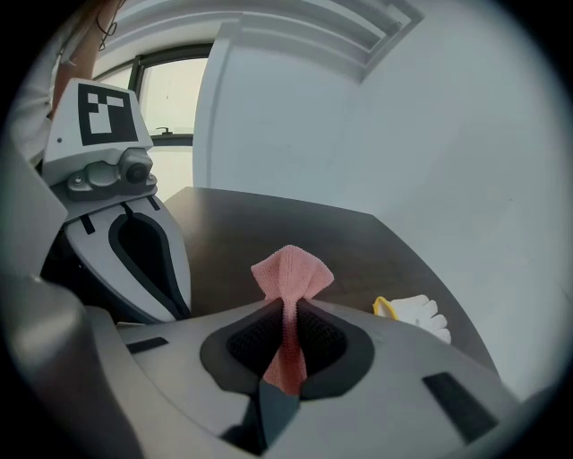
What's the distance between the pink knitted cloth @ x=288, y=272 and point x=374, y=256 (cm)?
Around 28.8 centimetres.

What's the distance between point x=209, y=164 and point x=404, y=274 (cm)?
Around 125.3 centimetres.

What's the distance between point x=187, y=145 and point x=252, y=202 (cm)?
Around 146.1 centimetres.

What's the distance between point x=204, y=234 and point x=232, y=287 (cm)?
Around 13.4 centimetres.

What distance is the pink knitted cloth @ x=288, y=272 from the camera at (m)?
Around 0.111 metres.

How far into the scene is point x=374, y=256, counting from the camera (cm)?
Around 30.1 centimetres.

